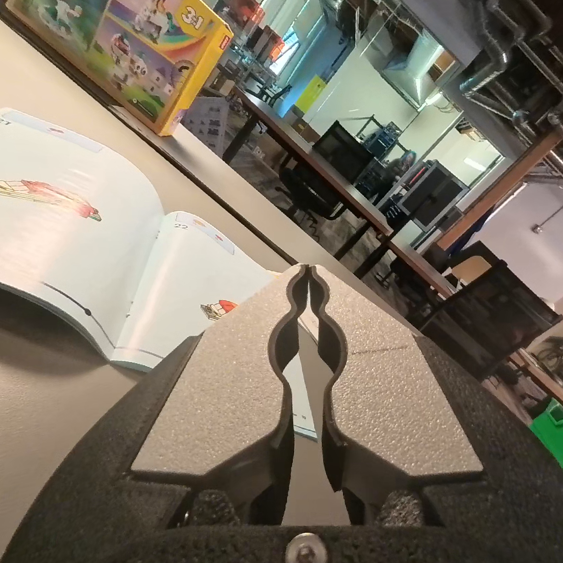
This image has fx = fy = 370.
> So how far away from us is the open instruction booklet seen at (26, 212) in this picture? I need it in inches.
7.3 in
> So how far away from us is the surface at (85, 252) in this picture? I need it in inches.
7.5 in
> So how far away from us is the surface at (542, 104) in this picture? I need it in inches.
173.1 in
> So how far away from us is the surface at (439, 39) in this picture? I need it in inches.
165.3 in
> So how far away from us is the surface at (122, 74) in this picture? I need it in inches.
17.6 in
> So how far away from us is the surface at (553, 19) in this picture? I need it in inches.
147.0 in
